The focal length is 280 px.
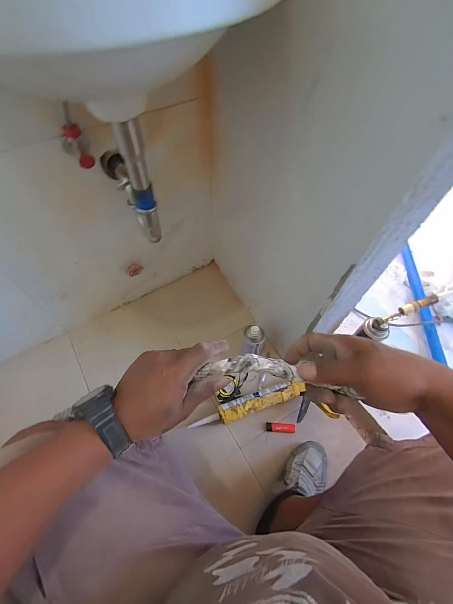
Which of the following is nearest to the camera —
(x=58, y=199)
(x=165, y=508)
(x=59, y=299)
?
(x=165, y=508)

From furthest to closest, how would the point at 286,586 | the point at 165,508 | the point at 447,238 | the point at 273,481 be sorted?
1. the point at 447,238
2. the point at 273,481
3. the point at 165,508
4. the point at 286,586

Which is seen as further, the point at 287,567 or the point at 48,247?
the point at 48,247

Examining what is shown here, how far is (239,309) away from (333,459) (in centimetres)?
50.3

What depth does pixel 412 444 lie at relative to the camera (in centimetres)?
46.2

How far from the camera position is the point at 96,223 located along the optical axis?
0.73m

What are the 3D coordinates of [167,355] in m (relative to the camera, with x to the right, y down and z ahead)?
(-0.065, 0.058, 0.307)

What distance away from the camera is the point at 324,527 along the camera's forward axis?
426 mm

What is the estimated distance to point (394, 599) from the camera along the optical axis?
1.112 feet

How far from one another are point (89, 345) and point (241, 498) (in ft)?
2.01

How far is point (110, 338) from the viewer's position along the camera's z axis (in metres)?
0.90

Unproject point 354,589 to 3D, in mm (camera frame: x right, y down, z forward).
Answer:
(114, 255, 249)

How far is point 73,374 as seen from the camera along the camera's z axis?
930 mm

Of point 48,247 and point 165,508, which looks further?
point 48,247

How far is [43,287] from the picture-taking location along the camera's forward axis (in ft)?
2.48

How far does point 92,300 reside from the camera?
877 millimetres

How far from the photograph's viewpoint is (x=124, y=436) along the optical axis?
282 mm

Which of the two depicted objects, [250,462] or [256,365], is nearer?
[256,365]

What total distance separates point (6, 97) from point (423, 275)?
1.25 meters

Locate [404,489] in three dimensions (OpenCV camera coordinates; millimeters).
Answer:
(260, 275, 409)

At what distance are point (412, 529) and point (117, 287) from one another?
2.820 feet

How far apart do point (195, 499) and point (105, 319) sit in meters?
0.68

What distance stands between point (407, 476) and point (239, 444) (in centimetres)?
44.4
